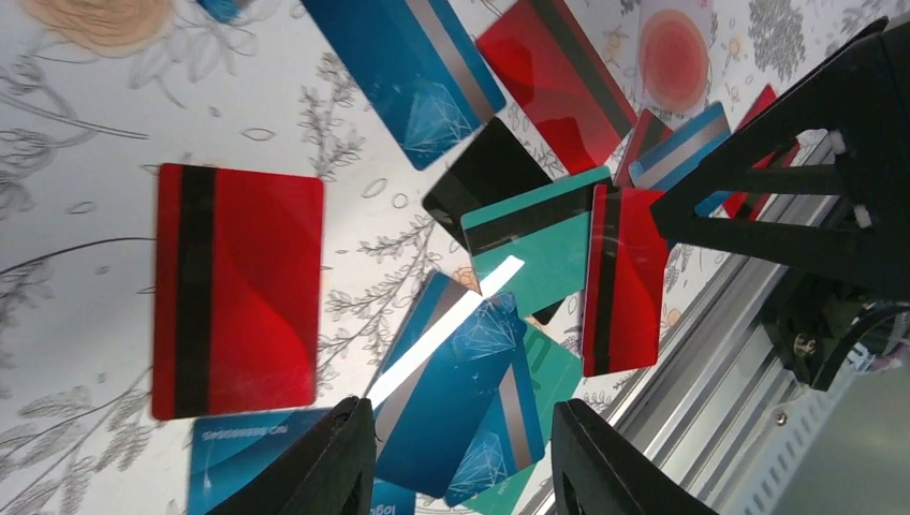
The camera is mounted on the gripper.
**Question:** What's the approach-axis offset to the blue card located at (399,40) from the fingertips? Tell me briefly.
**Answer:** Something like 5 inches.

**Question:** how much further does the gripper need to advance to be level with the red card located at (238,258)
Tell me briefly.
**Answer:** Estimated 3 inches.

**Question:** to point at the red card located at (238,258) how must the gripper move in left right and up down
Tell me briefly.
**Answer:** Just 3 inches to the left and 0 inches up.

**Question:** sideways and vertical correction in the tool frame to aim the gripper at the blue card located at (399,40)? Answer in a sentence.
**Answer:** To line the gripper up with the blue card located at (399,40) in its own frame, it should move 1 inch to the left and 3 inches up.

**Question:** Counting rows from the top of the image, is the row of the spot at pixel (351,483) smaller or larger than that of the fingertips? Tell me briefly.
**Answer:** The row number is larger for the spot at pixel (351,483).

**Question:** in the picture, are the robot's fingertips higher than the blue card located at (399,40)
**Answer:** No.

